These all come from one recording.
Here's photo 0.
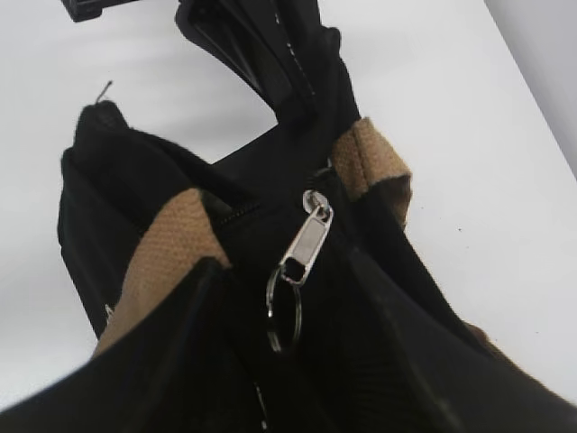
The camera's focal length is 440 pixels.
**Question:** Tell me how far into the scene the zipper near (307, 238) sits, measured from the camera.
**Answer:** about 13.3cm

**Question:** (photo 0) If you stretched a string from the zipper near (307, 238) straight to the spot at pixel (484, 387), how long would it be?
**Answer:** about 7.4cm

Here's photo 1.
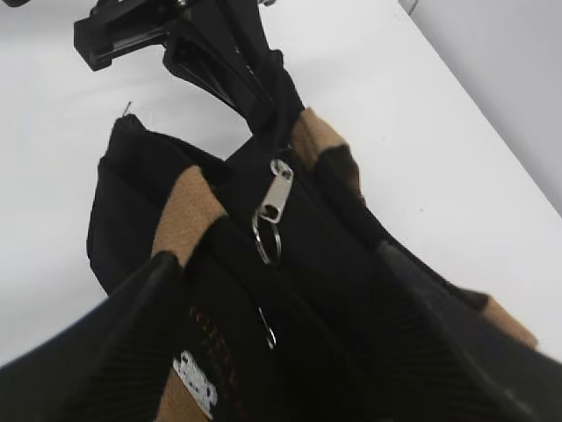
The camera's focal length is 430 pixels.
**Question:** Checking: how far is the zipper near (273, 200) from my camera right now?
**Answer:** about 18.5cm

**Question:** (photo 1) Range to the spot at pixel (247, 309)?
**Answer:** about 19.0cm

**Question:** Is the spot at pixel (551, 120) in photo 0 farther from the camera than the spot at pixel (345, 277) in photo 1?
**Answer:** yes

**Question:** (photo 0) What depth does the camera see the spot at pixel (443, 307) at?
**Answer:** about 15.4cm

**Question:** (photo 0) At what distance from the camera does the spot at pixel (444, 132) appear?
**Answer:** about 39.5cm

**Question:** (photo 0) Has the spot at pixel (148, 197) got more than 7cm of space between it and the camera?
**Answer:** yes

